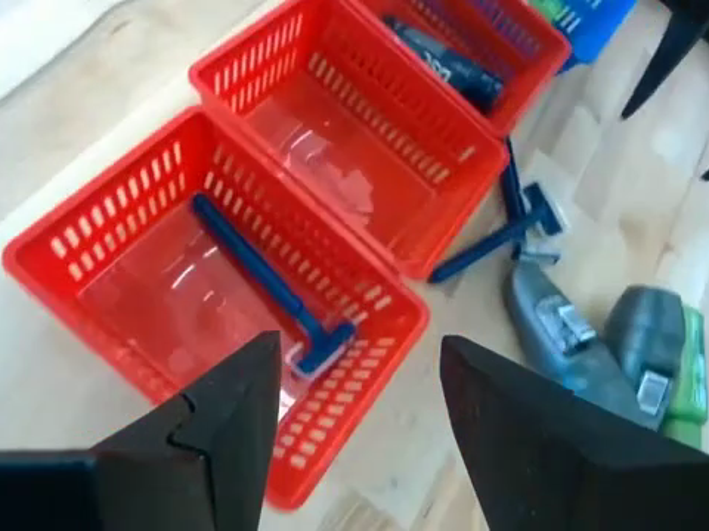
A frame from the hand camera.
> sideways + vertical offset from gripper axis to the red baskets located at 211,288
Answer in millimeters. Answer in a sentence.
The in-plane displacement from the gripper axis to the red baskets located at 211,288 amounts to 71 millimeters to the left and 46 millimeters down.
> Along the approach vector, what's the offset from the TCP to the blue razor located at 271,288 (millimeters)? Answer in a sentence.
Ignoring sideways offset, the blue razor located at 271,288 is ahead of the fingertips along the gripper's pointing direction by 154 millimeters.
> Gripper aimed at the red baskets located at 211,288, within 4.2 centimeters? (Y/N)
N
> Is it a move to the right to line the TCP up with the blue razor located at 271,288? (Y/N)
N
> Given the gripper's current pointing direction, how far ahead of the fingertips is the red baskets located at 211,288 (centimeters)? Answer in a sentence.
Moving straight along its axis, the tool tip reaches the level of the red baskets located at 211,288 after 15.3 centimeters.
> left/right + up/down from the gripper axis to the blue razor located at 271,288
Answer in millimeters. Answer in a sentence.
To center the blue razor located at 271,288 on the tool axis, the gripper moves 37 millimeters to the left and 47 millimeters down.
